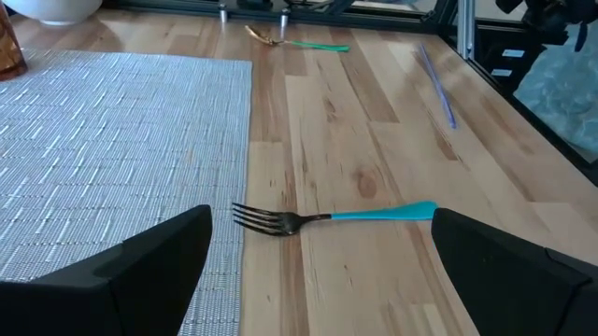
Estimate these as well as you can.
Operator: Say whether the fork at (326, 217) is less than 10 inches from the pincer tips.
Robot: Yes.
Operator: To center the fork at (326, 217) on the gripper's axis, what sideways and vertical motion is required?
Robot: Right: 0.4 inches; down: 2.5 inches.
